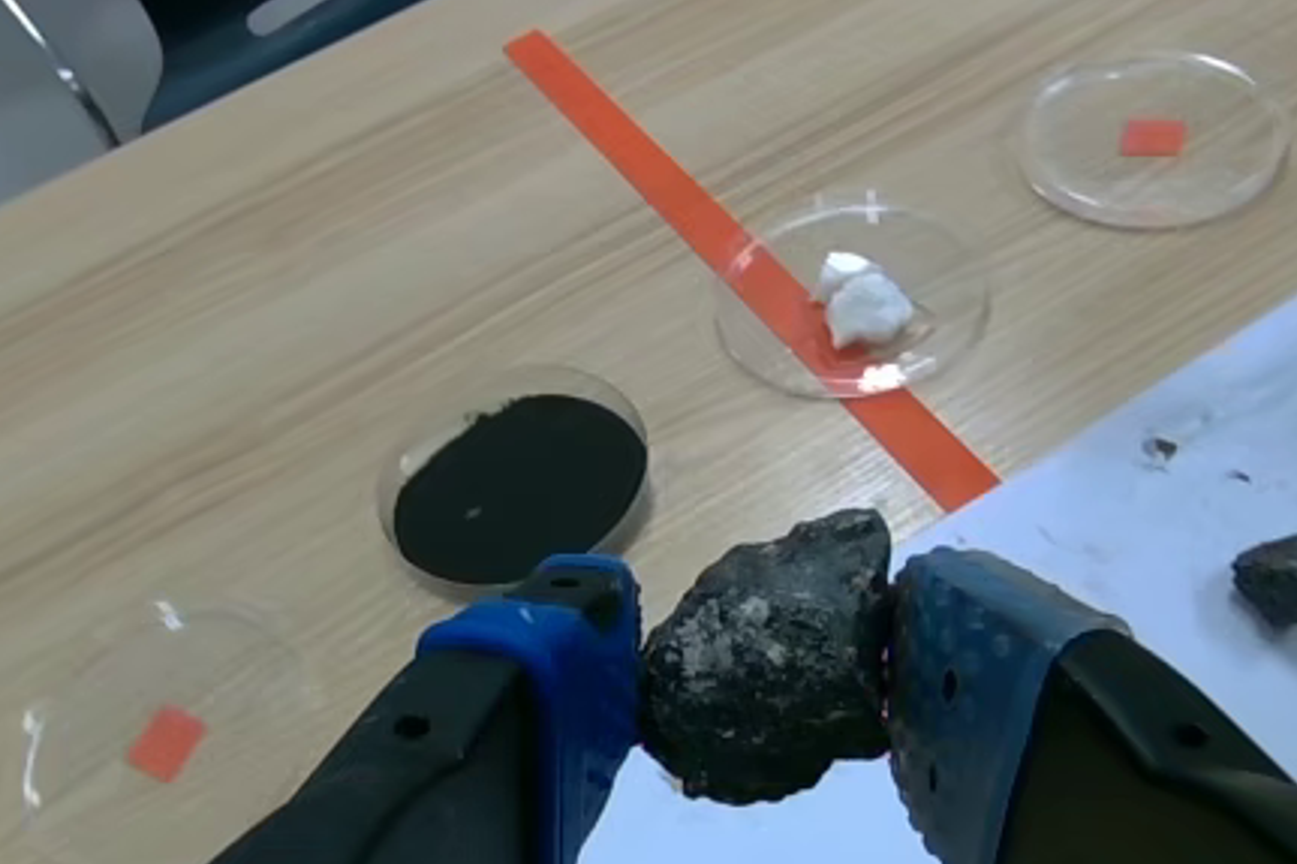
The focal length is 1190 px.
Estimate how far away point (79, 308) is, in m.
0.48
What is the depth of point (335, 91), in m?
0.53
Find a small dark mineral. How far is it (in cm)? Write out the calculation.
Position in the image: (762, 672)
Edges: (765, 543), (765, 799)
Size in the image = 799 − 543 = 256 px
Actual size ≈ 3.0 cm
Depth = focal length × actual size ÷ size in the image = 1190 × 3.0 ÷ 256 = 13.9 cm
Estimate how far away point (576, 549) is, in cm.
36.4
